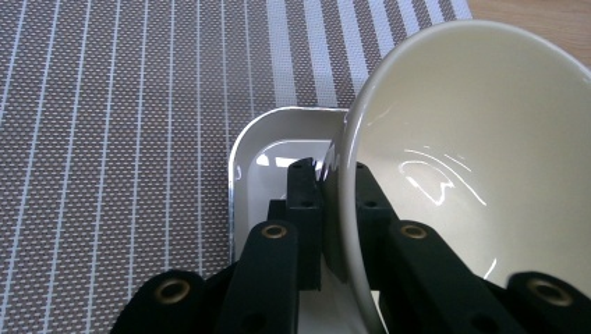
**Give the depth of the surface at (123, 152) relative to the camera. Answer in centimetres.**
12.9 centimetres.

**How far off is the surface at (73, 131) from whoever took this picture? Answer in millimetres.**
127 millimetres.

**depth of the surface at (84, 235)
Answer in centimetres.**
11.6 centimetres.

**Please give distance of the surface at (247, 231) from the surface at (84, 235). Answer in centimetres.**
6.3 centimetres.

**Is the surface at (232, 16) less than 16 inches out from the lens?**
Yes.

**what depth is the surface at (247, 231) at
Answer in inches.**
5.1 inches.

